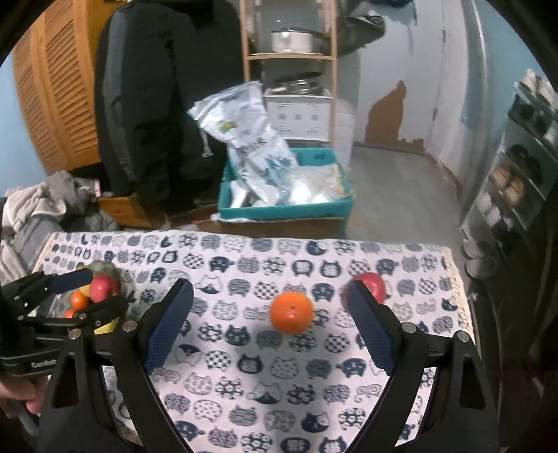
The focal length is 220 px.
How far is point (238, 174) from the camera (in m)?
0.584
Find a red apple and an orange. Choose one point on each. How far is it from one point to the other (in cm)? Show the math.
Red apple: at (103, 286), depth ≈ 30.2 cm
Orange: at (291, 312), depth ≈ 28.5 cm
Offset in the image plane ≈ 34.1 cm
Depth offset = 30.2 - 28.5 = 1.7 cm
Straight-line distance = √(offset in the image plane² + depth offset²) = √(34.1² + 1.7²) = 34.1 cm
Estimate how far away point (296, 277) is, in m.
0.371
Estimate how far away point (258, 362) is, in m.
0.279
